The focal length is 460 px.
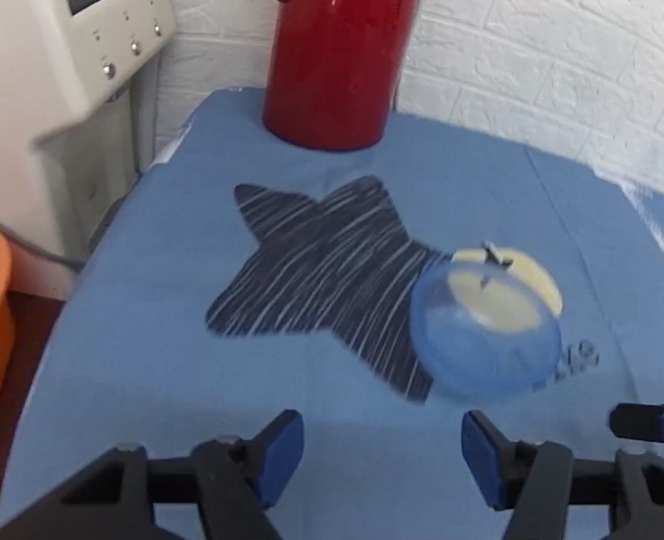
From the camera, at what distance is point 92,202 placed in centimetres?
51.7

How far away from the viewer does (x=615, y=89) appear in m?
0.499

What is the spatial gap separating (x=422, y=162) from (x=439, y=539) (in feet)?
1.246

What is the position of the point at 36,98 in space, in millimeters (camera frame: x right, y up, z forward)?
(-253, 147, 309)

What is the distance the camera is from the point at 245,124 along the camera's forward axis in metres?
0.479

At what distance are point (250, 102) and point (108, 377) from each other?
0.374m

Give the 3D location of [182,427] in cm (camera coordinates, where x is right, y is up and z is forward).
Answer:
(-8.6, -8.6, 23.9)

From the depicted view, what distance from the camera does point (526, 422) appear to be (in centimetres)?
27.2

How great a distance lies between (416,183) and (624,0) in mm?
370

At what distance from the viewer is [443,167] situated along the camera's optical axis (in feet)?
1.585

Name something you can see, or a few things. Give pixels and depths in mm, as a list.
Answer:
- tabletop [148, 366]: 262 mm
- dark star [314, 274]: 338 mm

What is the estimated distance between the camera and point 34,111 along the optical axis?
31.7 cm

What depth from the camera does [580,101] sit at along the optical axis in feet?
1.712

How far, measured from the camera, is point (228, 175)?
409mm

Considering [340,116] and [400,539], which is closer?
[400,539]

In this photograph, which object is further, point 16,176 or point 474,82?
point 474,82

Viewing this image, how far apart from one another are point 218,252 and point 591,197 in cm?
45.5

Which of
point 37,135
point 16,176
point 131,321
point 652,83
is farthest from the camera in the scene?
point 652,83
